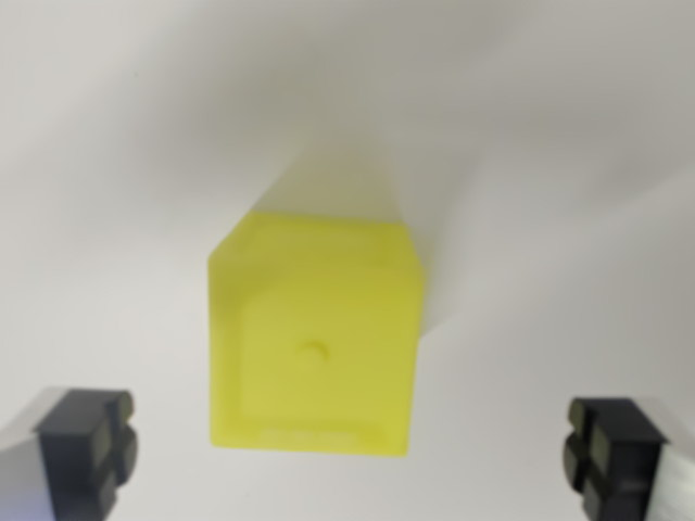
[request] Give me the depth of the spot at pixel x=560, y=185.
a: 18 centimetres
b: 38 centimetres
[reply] a
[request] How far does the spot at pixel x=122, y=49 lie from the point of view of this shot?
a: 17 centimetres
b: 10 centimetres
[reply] a
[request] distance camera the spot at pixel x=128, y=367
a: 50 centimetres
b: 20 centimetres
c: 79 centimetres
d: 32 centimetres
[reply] b
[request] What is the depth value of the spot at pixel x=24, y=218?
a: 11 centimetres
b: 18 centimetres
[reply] b
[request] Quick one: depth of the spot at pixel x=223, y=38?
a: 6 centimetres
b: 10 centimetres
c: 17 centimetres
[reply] c
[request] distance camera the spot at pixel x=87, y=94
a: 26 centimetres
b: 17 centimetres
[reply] b
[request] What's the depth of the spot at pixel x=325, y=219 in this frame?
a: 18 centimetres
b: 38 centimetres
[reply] a
